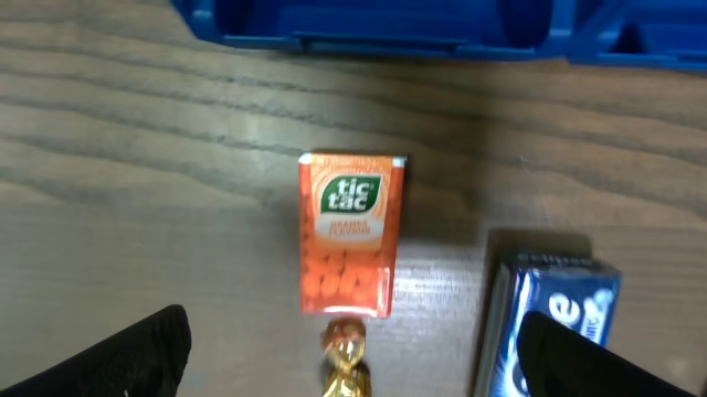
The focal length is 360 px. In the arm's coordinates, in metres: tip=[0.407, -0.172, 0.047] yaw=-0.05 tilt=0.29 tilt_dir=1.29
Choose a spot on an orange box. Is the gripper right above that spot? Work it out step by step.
Orange box: pixel (349, 182)
Where the gripper would land: (346, 270)
Offset right in the image ≈ 0.000 m
Offset up in the image ≈ 0.035 m
Image right, in the arm's axes = (cos(yaw), sin(yaw)) = (cos(-0.05), sin(-0.05)) = (0.999, -0.050)
Image up, in the arm's axes = (-sin(yaw), cos(yaw)) = (0.050, 0.999)
Move = offset right × image right + offset up × image up = 0.000 × (0.999, -0.050) + 0.035 × (0.050, 0.999) = (0.002, 0.035) m
Goal = tip + move = (0.407, -0.172) + (0.002, 0.035) = (0.409, -0.137) m
Length of the move = √(0.002² + 0.035²) = 0.035 m
Lined up (within 0.02 m)? 0.035 ≥ 0.02, so no
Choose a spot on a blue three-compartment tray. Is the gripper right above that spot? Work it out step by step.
Blue three-compartment tray: pixel (600, 32)
Where the gripper would land: (346, 270)
Offset right in the image ≈ 0.061 m
Offset up in the image ≈ 0.078 m
Image right, in the arm's axes = (cos(yaw), sin(yaw)) = (cos(-0.05), sin(-0.05)) = (0.999, -0.050)
Image up, in the arm's axes = (-sin(yaw), cos(yaw)) = (0.050, 0.999)
Move = offset right × image right + offset up × image up = 0.061 × (0.999, -0.050) + 0.078 × (0.050, 0.999) = (0.065, 0.075) m
Goal = tip + move = (0.407, -0.172) + (0.065, 0.075) = (0.472, -0.097) m
Length of the move = √(0.065² + 0.075²) = 0.099 m
Lined up (within 0.02 m)? 0.099 ≥ 0.02, so no
